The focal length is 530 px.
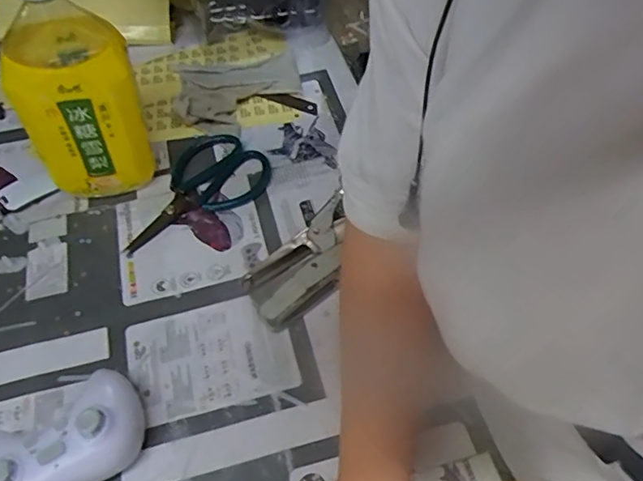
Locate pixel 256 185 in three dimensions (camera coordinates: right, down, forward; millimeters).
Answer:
(-63, -53, 510)

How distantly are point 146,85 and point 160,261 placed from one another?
0.814 feet

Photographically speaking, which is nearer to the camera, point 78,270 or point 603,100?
point 603,100

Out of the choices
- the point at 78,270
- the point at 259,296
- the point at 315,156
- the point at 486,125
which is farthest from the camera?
the point at 315,156

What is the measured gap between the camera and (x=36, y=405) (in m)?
0.400

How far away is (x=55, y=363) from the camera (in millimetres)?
419

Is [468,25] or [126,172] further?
[126,172]

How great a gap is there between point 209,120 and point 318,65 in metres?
0.155

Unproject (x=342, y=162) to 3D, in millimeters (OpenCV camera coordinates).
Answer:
(13, -50, 339)

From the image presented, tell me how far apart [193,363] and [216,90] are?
31.5cm

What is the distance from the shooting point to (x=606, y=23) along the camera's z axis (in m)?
0.149

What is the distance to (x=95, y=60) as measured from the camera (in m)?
0.405

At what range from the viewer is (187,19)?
677 mm

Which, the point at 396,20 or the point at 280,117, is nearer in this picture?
the point at 396,20

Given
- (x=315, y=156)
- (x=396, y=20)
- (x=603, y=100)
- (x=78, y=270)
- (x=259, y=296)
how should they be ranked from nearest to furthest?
(x=603, y=100), (x=396, y=20), (x=259, y=296), (x=78, y=270), (x=315, y=156)

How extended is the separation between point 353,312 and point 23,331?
29.8 centimetres

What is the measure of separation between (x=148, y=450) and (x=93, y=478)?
0.131 feet

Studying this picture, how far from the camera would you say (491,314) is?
0.201m

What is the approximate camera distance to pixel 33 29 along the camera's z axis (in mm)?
437

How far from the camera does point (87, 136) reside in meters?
0.446

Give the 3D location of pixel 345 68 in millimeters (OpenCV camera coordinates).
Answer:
(27, -199, 621)

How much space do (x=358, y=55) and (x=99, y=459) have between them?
516 mm

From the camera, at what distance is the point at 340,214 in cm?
46.8
